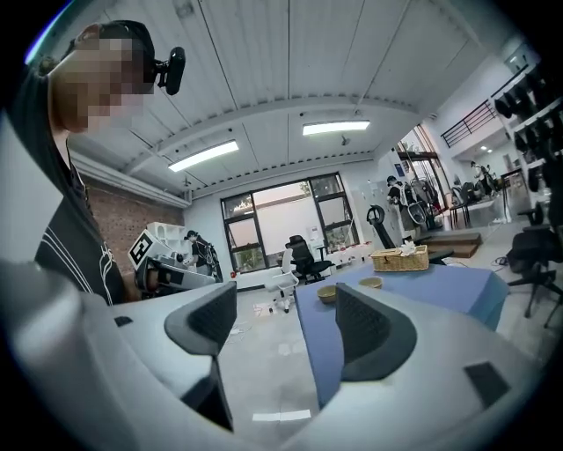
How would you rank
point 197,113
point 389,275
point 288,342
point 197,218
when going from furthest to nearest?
point 197,218
point 197,113
point 288,342
point 389,275

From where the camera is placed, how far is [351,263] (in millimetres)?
2978

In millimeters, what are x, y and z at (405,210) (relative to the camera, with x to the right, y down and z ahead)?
(2702, -255, 2321)

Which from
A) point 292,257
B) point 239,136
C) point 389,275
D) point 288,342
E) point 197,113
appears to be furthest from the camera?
point 292,257

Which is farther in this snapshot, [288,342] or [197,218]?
[197,218]

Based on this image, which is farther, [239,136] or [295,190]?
[295,190]

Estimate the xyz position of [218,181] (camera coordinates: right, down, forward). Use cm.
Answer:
(-182.1, -110.4, 338.7)

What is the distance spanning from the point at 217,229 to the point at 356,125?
3.925 m

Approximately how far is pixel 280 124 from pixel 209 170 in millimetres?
1887

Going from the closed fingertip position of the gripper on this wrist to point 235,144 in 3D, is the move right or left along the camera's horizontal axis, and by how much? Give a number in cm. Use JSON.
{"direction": "left", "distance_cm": 71.5}

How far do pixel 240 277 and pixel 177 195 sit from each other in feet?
9.786

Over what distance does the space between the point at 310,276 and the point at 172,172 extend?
380.8cm

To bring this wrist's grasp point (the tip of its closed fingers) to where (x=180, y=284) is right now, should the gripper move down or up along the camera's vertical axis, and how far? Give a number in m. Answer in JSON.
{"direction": "down", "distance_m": 0.045}

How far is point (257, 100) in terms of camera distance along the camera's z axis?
1.448m

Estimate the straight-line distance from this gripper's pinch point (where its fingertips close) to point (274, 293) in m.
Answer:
2.944

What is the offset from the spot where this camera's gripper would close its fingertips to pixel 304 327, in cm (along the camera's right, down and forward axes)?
(8.3, 33.5, 30.2)

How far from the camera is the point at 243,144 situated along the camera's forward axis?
2.260m

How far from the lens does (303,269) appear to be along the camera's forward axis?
2459 millimetres

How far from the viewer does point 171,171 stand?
7.327 feet

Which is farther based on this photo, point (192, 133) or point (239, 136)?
point (239, 136)

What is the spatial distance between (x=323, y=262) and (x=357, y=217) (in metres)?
1.726

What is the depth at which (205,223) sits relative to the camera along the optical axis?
3.438 m

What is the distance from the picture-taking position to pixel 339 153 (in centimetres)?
335.2

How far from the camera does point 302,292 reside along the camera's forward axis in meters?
0.725

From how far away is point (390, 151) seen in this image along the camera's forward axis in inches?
141.18

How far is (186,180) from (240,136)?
1393mm

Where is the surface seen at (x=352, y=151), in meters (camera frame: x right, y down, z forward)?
(1.978, -2.019, 3.340)
